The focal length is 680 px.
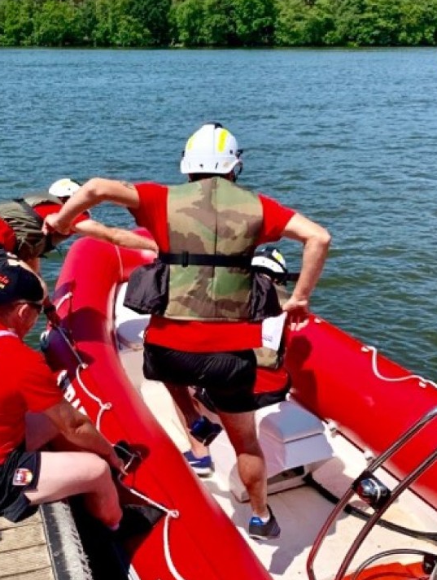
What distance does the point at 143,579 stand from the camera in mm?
2508

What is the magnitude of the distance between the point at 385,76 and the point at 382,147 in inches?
701

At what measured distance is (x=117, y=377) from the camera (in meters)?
3.48

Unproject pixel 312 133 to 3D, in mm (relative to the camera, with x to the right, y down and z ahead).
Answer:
(2322, -3874, 17197)

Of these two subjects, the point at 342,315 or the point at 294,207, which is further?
the point at 294,207

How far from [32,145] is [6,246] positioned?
40.6 ft

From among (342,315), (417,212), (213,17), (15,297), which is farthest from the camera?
(213,17)

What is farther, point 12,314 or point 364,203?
point 364,203

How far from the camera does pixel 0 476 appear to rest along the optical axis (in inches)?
86.9

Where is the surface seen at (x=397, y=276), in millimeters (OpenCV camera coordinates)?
(2169, -151, 8404)

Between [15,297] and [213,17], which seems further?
[213,17]

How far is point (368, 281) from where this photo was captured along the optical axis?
8295 mm

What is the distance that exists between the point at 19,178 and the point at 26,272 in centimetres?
1063

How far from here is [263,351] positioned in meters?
3.56

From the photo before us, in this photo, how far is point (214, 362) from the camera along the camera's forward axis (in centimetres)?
255

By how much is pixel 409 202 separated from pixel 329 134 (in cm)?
611

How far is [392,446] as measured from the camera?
6.85ft

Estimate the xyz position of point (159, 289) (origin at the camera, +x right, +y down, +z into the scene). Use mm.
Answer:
(-221, -2, 2546)

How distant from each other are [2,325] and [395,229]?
28.0ft

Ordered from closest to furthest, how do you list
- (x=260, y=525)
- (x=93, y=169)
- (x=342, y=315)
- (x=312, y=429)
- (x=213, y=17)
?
(x=260, y=525)
(x=312, y=429)
(x=342, y=315)
(x=93, y=169)
(x=213, y=17)

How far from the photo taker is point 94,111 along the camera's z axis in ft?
66.7

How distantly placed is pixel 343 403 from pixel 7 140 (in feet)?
44.6

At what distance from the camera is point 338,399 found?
3906 mm
